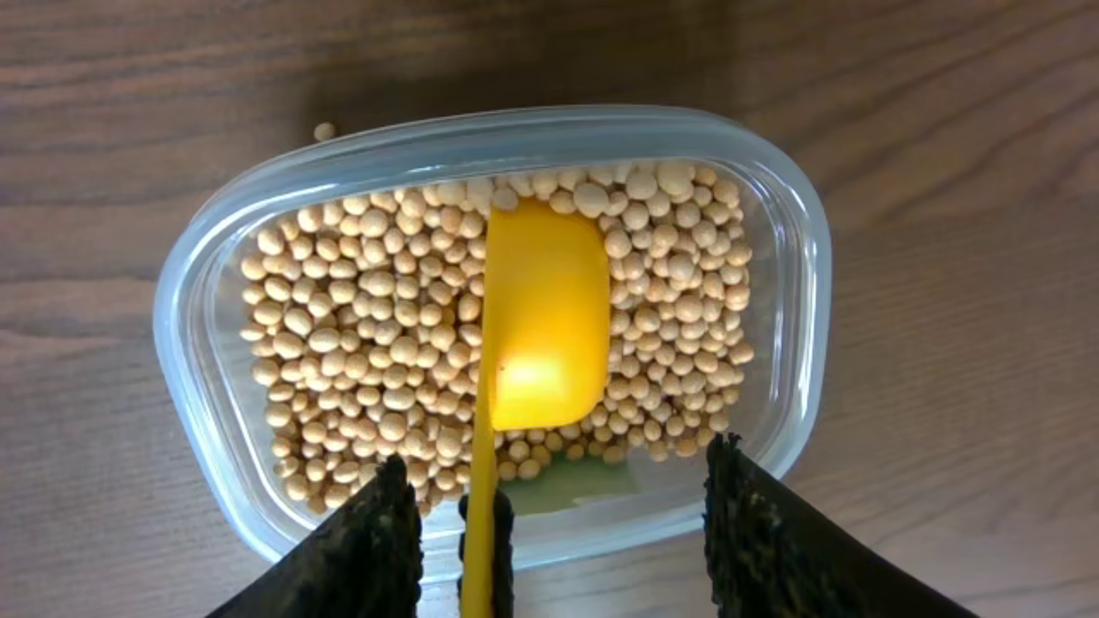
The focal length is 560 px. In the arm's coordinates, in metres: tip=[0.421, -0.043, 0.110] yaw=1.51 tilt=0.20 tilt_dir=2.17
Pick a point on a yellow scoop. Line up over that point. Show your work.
Yellow scoop: at (546, 275)
Spot straight below the gripper: (516, 390)
Offset right in the picture ≈ 0.009 m
Offset up in the picture ≈ 0.028 m
Picture right, in the arm's axes = (cos(yaw), sin(yaw)) = (cos(1.51), sin(1.51)) = (0.061, 0.998)
Picture up, in the arm's axes = (-sin(yaw), cos(yaw)) = (-0.998, 0.061)
Move = offset right × picture right + offset up × picture up = 0.009 × (0.061, 0.998) + 0.028 × (-0.998, 0.061) = (-0.027, 0.011) m
Goal = tip + move = (0.421, -0.043) + (-0.027, 0.011) = (0.394, -0.032) m
Length of the move = √((-0.027)² + 0.011²) = 0.029 m
Lined up before the move (within 0.02 m)? 0.029 ≥ 0.02, so no
